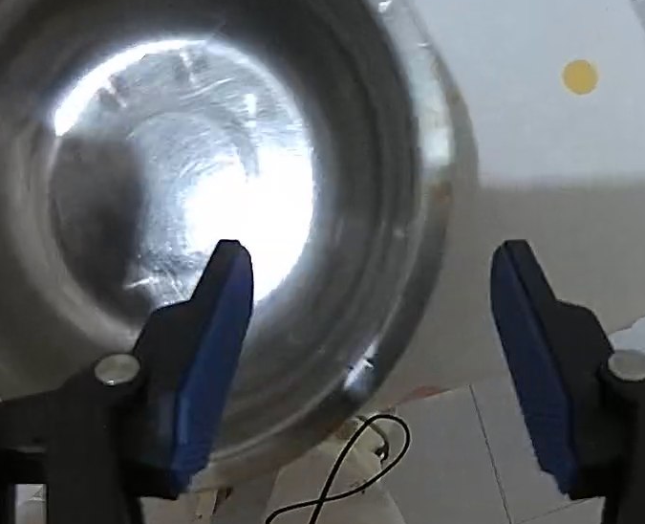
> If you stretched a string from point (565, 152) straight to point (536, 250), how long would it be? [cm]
Roughly 3.5 cm
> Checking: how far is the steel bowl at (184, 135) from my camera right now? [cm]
Roughly 19.1 cm
